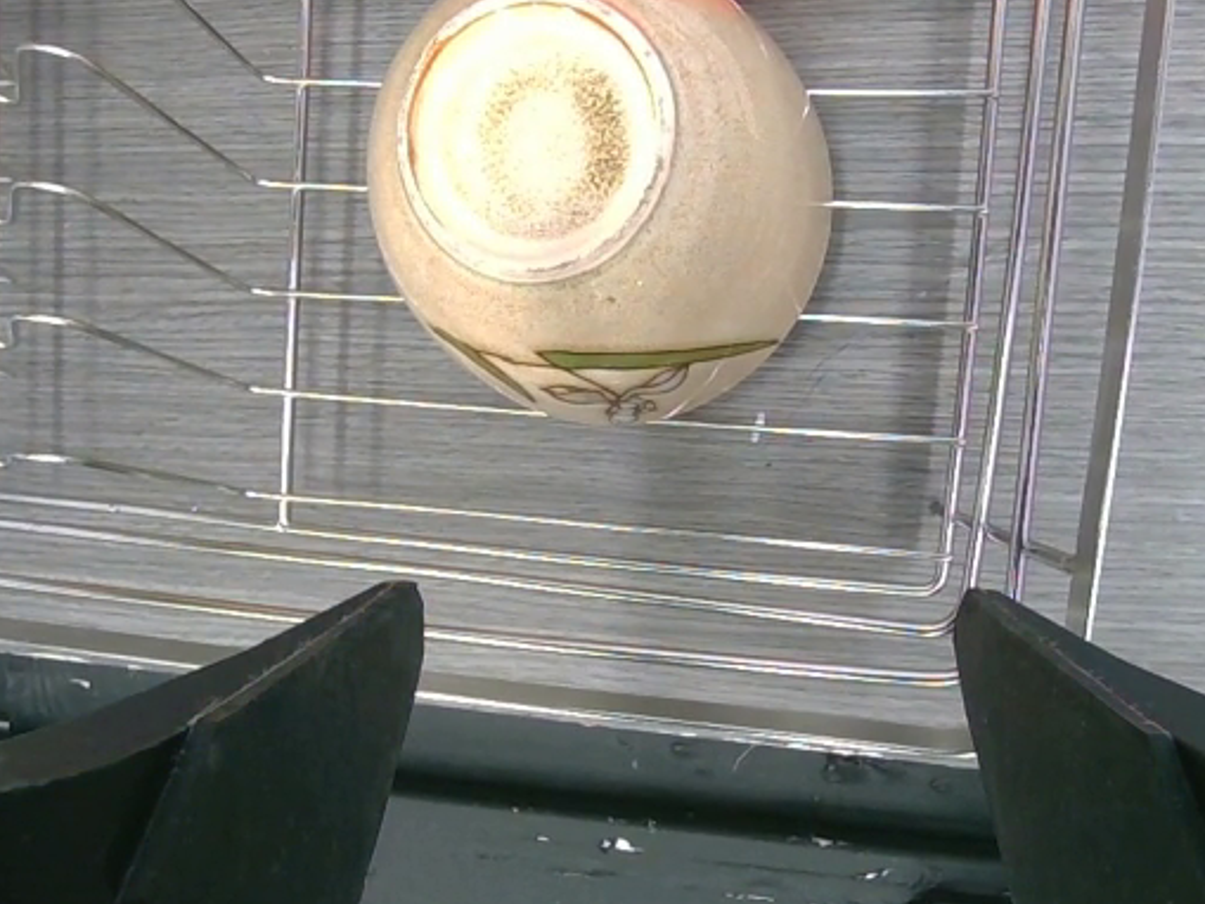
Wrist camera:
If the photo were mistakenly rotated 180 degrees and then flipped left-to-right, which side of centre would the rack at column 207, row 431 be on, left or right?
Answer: Left
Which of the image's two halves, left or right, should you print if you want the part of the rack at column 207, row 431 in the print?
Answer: Left
